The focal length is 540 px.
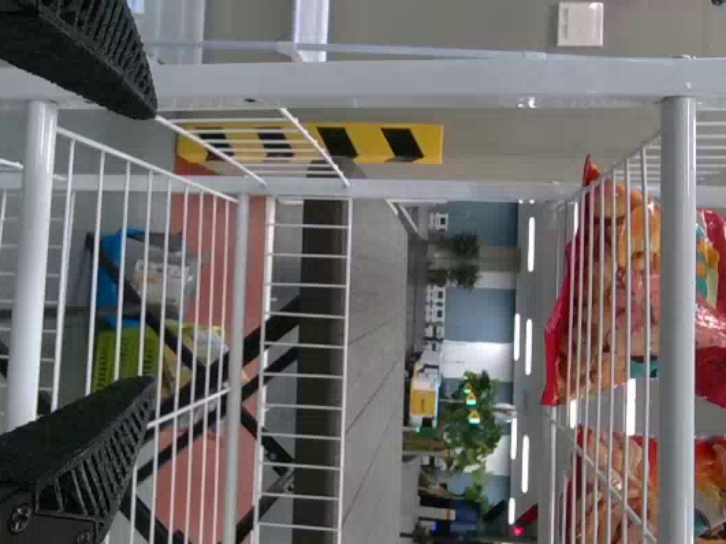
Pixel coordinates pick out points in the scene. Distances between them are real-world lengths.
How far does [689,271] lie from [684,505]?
0.10m

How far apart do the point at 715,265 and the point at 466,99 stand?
265 millimetres

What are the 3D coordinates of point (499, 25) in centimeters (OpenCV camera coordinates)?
(39.1, -70.6, 149.3)

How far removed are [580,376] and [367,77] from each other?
275 mm

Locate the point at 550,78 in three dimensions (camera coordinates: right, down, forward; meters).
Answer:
(0.075, -0.077, 0.210)

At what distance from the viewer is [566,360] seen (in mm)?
403

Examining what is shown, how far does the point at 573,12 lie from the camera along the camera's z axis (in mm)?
1447

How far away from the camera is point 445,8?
152.5 centimetres

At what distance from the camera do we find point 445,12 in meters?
1.52

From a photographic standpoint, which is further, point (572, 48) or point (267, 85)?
point (572, 48)

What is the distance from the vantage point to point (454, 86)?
0.22 meters

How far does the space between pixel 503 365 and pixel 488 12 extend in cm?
619.2

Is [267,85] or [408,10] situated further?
[408,10]

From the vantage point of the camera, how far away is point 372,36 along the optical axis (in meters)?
1.56

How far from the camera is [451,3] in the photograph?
1521mm

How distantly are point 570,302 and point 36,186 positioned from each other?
350 mm

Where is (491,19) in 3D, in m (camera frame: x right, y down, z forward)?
(0.369, -0.724, 1.498)

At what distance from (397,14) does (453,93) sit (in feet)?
4.92

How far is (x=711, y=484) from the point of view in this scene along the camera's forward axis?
15.72 inches

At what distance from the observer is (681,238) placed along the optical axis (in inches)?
8.53
